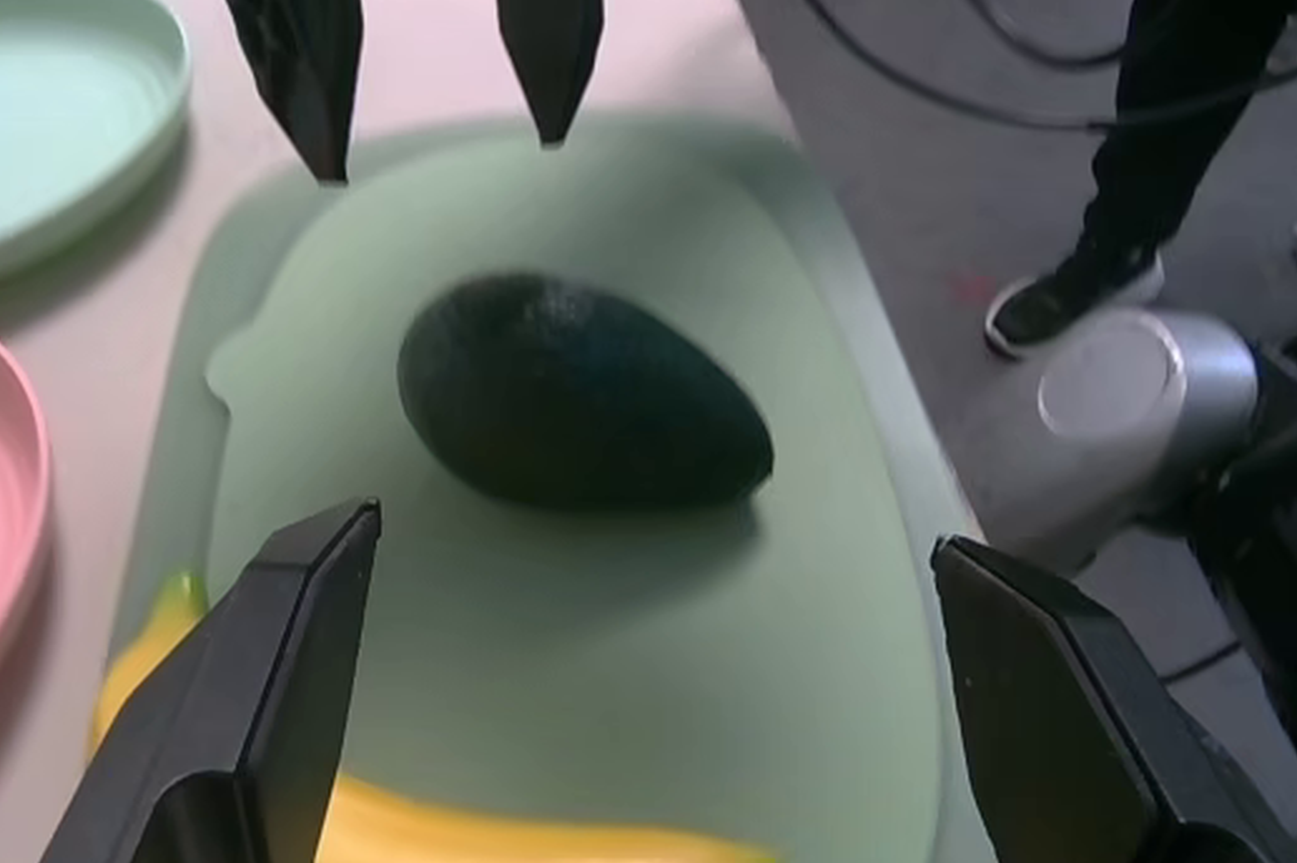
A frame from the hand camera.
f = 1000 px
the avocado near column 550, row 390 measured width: 5.6 centimeters
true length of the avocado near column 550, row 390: 8.4 centimeters
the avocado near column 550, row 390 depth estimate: 22.7 centimeters
